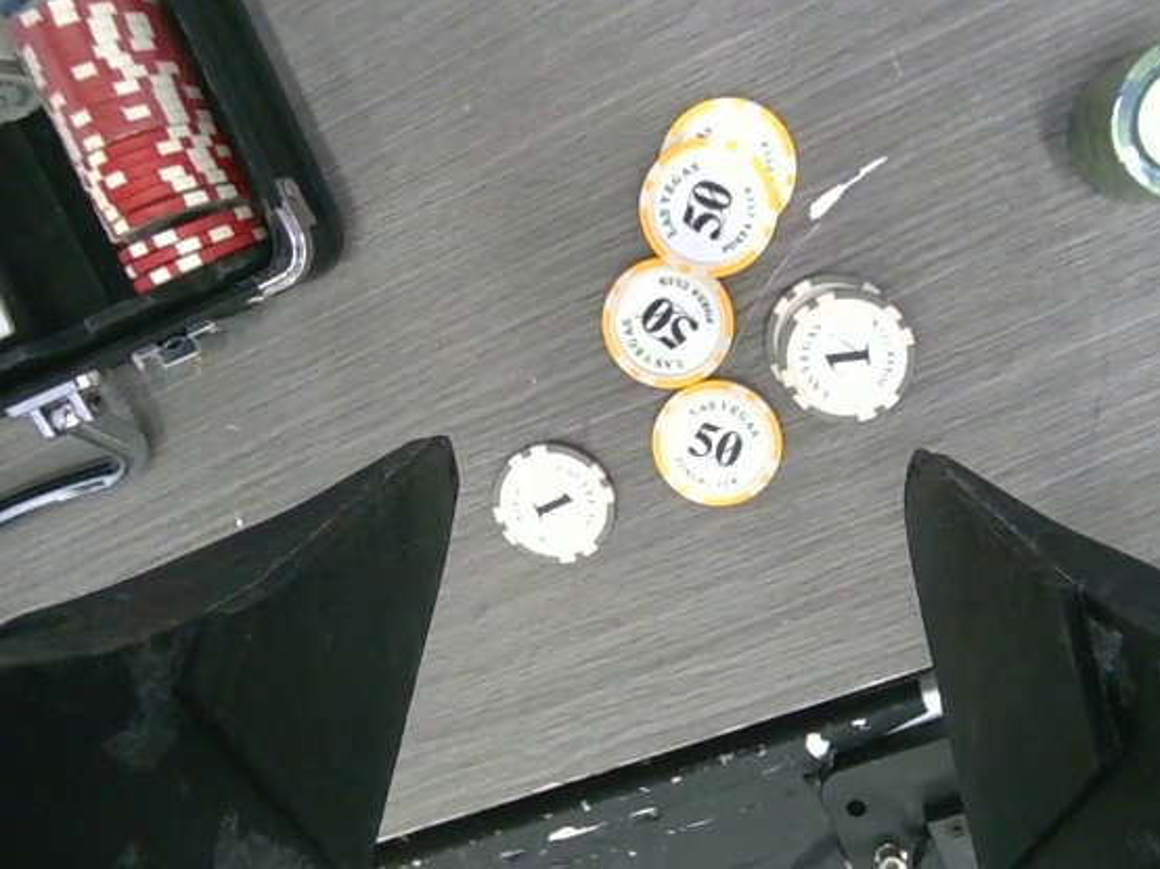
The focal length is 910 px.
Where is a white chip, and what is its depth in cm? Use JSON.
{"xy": [553, 491], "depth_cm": 28.7}
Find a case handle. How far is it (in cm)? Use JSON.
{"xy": [68, 413], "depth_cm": 27.0}
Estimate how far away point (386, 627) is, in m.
0.120
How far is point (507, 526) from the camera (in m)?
0.292
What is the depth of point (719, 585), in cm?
29.1
